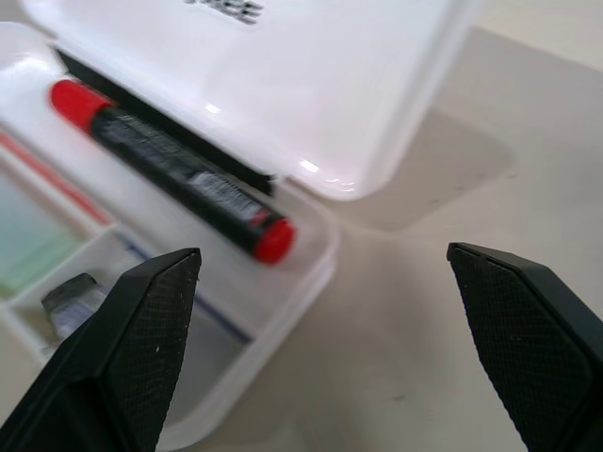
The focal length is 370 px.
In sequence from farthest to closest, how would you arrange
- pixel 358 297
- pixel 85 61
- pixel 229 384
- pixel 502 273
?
pixel 85 61 > pixel 358 297 > pixel 229 384 > pixel 502 273

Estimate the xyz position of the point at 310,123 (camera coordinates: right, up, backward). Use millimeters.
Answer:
(4, 35, -128)

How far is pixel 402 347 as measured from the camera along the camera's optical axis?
0.114 meters

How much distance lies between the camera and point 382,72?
0.356 ft

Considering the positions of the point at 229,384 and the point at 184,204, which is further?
the point at 184,204

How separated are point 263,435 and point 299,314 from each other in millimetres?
36

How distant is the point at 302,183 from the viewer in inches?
5.31

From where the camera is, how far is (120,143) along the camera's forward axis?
13.9 cm

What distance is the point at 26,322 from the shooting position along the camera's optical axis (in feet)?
0.347

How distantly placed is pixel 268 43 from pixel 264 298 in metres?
0.085

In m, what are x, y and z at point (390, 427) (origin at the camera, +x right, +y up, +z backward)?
(0.025, -0.054, -0.101)

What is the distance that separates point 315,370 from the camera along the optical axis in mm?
111

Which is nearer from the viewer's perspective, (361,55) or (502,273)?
(502,273)

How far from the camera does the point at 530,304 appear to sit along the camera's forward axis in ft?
0.227

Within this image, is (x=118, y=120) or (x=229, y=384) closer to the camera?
(x=229, y=384)

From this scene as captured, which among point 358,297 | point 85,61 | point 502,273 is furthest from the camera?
point 85,61

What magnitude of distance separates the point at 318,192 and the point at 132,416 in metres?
0.090

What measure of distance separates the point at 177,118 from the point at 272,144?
4.1cm

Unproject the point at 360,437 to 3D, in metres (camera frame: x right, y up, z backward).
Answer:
(0.017, -0.057, -0.100)

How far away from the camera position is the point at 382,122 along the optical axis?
0.114 metres

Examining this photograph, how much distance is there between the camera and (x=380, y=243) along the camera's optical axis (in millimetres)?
138

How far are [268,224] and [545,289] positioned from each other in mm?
76

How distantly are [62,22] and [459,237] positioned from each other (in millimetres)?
196
